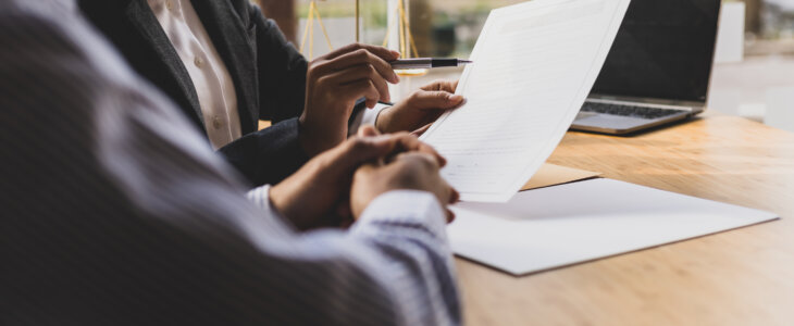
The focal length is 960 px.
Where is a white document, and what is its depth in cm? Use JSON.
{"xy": [584, 225], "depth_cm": 84.3}
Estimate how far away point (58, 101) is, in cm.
59.4
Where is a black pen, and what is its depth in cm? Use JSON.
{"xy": [426, 63], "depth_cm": 109.7}
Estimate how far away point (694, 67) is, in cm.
138.3
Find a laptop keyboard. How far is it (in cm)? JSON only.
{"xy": [629, 110], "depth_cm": 139.0}
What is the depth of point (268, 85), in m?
1.476
